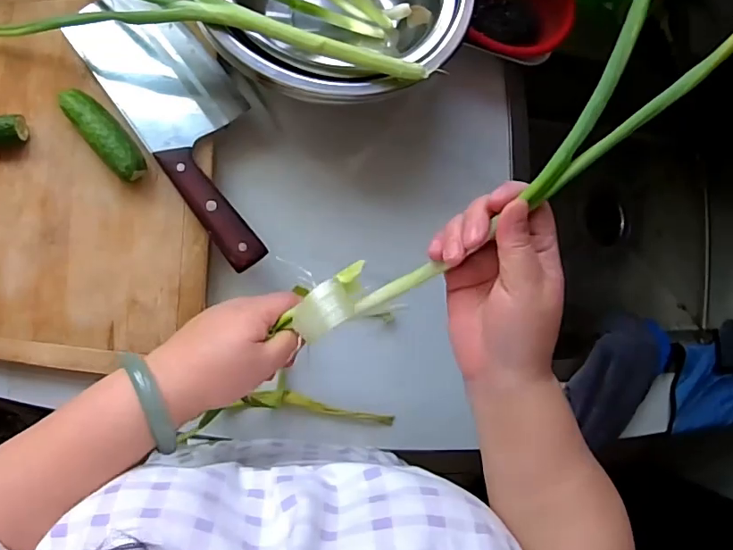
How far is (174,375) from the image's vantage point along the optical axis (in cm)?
32.7

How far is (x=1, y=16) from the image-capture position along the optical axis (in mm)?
418

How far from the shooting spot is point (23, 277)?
434 mm

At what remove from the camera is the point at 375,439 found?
0.526 m

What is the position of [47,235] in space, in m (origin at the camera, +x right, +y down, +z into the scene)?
(-0.287, -0.031, 0.438)

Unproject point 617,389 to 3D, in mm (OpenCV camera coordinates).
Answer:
(288, 131, 560)

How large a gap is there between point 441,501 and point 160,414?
0.592ft

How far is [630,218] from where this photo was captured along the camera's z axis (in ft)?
2.763

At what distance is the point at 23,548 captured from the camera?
0.257 m

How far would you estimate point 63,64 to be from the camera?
0.436 meters

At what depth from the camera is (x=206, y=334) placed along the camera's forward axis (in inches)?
13.52

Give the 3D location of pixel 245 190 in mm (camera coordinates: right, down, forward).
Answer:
(-112, -79, 501)

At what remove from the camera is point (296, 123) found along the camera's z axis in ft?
1.692
